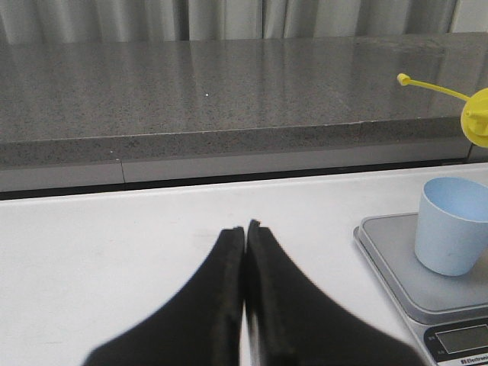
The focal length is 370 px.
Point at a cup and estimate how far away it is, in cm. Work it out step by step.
Pixel: (451, 235)
Opposite edges: (451, 177), (451, 275)
Span in pixels = 275 - 177 = 98 px
True span: about 10.1 cm
Depth = focal length * true span / span in pixels = 370 * 10.1 / 98 = 38.1 cm
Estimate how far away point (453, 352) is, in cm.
33.6
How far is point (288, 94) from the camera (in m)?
0.696
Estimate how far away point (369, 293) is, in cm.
41.8
